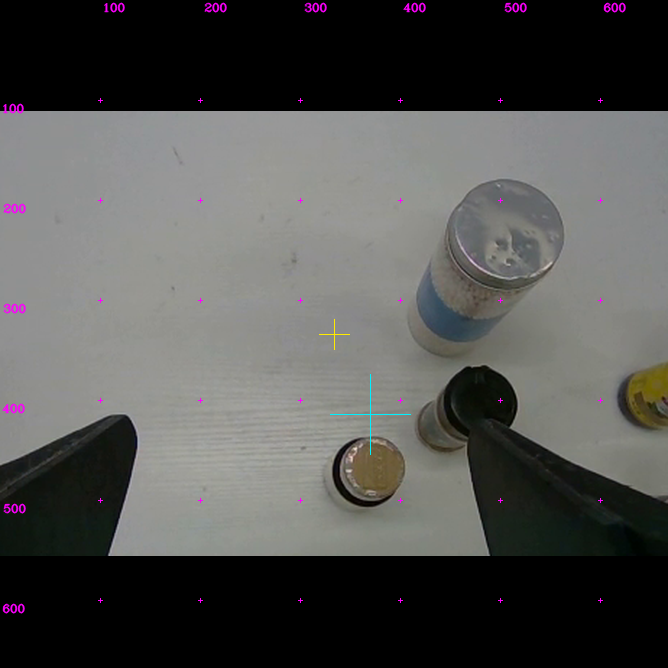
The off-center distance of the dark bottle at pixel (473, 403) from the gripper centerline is 8.7cm to the right.
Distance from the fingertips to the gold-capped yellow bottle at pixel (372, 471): 11.0cm.
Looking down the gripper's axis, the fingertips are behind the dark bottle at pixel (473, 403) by 9.8cm.
